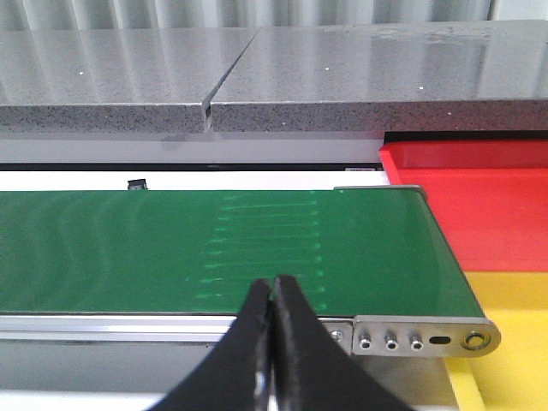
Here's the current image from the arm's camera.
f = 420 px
Which way, and how far, should the hand shift sideways to be centered on the yellow tray at 515,359?
1) left by 0.163 m 2) right by 0.163 m
Answer: 2
In the wrist cam view, is the yellow tray at 515,359 up or down from where the gripper points, and by how much?
1) up by 0.137 m 2) down by 0.137 m
Answer: 2
Please estimate the fingertips' distance from the red tray at 479,205.
1) 0.809 m 2) 0.418 m
Answer: 2
